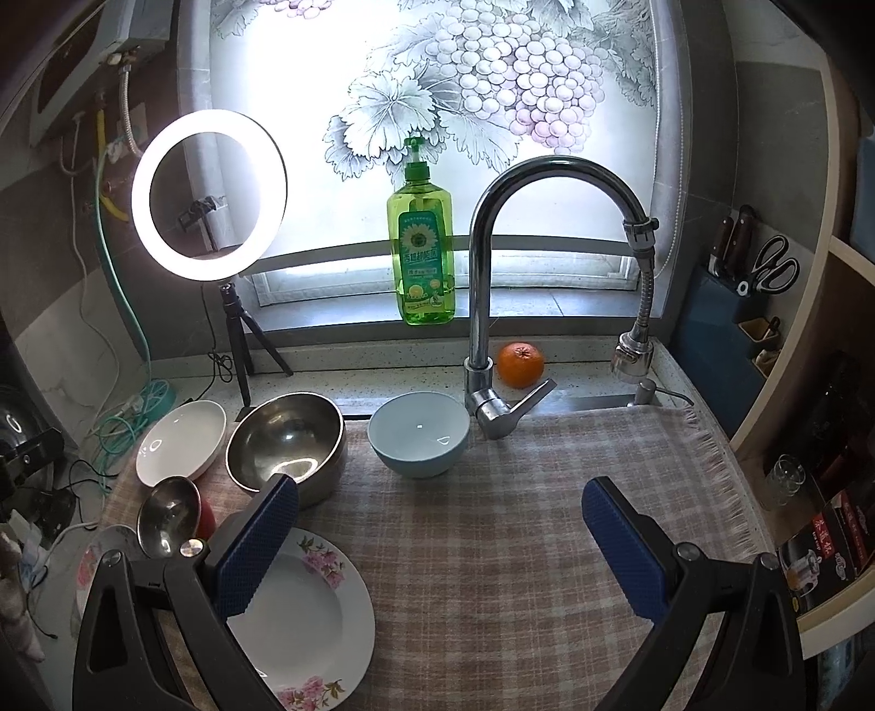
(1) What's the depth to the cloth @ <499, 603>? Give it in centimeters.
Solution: about 26.0 cm
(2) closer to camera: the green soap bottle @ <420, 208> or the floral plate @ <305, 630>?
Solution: the floral plate
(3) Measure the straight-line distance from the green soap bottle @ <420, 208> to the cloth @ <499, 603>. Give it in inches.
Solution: about 18.4 in
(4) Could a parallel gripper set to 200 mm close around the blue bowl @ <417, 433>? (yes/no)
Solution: yes
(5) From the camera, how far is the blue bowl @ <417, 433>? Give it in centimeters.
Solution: about 38.9 cm
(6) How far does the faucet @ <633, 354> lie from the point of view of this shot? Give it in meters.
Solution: about 0.340 m
